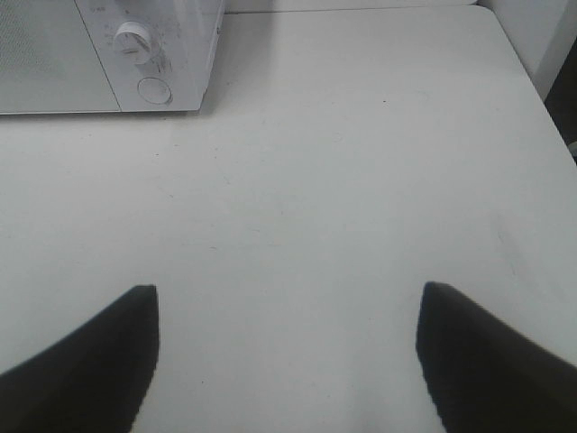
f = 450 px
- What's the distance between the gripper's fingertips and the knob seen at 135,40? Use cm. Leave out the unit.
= 39
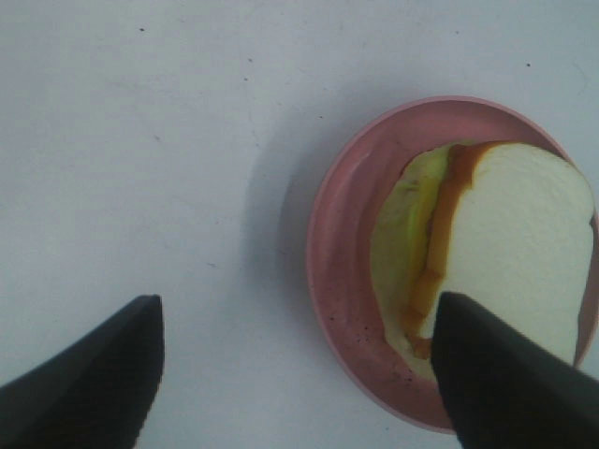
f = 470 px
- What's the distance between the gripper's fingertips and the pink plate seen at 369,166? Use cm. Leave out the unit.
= 20
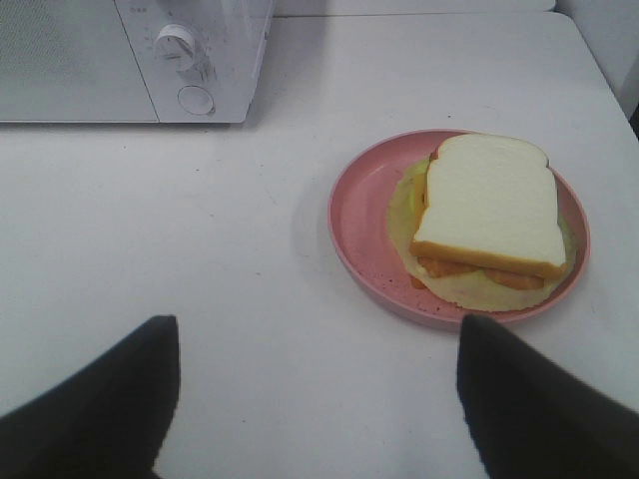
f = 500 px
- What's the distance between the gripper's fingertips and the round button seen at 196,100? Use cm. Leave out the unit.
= 43
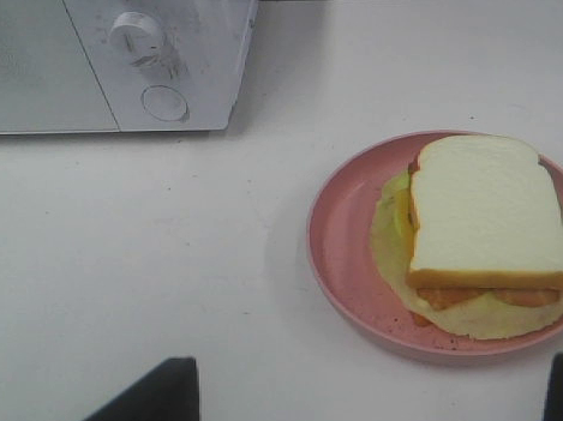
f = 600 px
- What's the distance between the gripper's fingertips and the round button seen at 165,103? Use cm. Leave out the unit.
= 44
